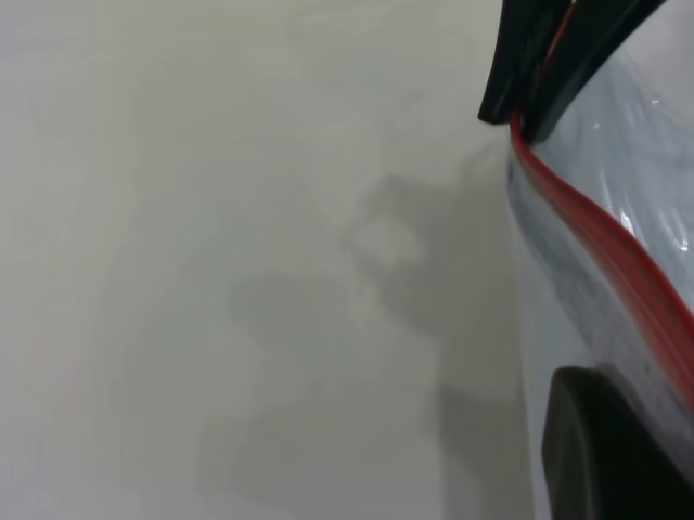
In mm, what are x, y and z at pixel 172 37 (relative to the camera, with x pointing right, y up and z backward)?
(-130, 165, -479)

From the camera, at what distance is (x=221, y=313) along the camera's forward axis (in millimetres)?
332

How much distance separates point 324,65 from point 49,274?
0.733 ft

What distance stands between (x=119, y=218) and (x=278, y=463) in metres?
0.173

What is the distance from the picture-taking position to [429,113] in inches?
16.48

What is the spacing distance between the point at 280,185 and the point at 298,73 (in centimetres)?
10.5

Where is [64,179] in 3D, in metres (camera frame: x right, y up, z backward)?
(-0.170, 0.052, -0.393)

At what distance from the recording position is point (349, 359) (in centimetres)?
31.3

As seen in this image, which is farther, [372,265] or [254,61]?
[254,61]

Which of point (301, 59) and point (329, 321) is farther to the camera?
point (301, 59)

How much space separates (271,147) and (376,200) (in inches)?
3.10

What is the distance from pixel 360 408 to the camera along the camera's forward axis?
11.69 inches

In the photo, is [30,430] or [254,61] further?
[254,61]

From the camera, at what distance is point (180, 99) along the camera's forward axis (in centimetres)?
43.6

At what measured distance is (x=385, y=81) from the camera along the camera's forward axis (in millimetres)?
439

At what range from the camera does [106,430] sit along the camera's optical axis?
296mm

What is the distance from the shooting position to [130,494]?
279 mm
